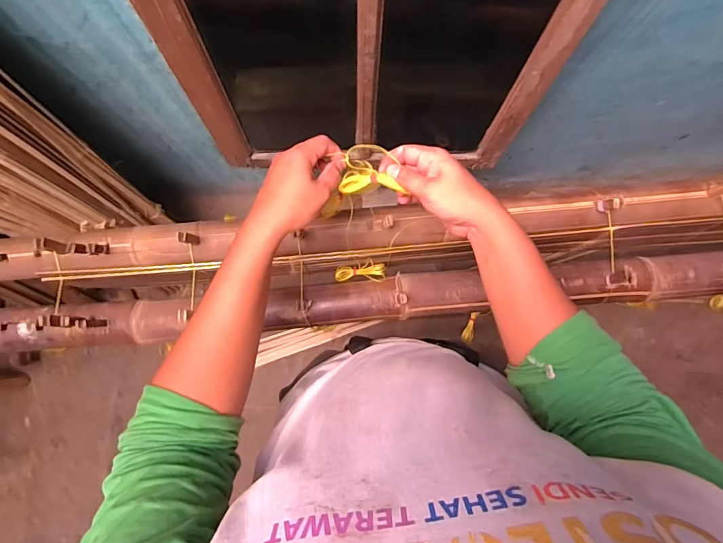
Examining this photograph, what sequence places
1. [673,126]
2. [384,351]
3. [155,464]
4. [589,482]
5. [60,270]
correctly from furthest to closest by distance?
1. [673,126]
2. [60,270]
3. [384,351]
4. [155,464]
5. [589,482]

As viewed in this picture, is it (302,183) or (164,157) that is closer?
(302,183)

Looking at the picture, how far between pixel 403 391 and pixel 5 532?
1.719 meters

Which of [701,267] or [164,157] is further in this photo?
[164,157]

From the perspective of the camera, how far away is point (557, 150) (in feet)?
3.999

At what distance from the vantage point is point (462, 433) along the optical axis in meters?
0.310

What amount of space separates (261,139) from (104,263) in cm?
47.5

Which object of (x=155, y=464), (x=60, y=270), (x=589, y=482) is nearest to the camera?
(x=589, y=482)

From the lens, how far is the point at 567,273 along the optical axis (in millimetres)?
647

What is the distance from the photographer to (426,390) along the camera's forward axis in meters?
0.374

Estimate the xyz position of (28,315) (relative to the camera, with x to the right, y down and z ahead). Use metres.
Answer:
(-0.525, 0.069, 0.647)

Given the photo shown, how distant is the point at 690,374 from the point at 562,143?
1.074 meters

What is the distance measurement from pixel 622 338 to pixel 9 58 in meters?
1.907

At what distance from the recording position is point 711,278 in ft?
2.116

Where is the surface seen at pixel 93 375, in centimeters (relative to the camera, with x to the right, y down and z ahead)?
(-97.4, 37.9, 149.6)

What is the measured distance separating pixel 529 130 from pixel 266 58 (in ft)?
2.255

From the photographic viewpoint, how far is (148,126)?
1.029 m

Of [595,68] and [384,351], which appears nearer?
[384,351]

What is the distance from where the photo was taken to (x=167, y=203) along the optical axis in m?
1.418

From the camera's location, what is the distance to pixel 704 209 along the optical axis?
0.662 m

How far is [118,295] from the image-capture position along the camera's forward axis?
1.470 meters

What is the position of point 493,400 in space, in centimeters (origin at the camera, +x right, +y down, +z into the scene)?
(12.3, 12.0, 38.2)

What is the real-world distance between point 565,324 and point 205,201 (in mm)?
1357
